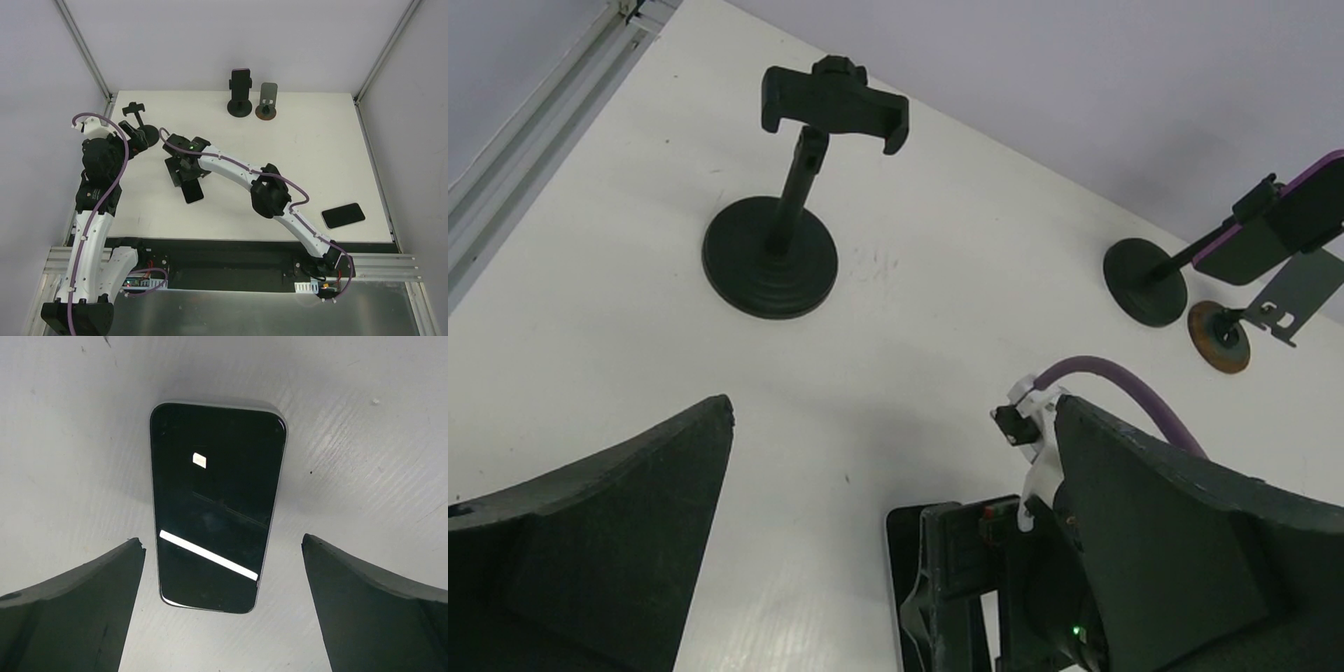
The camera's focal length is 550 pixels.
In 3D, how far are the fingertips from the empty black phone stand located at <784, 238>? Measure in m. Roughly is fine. 0.31 m
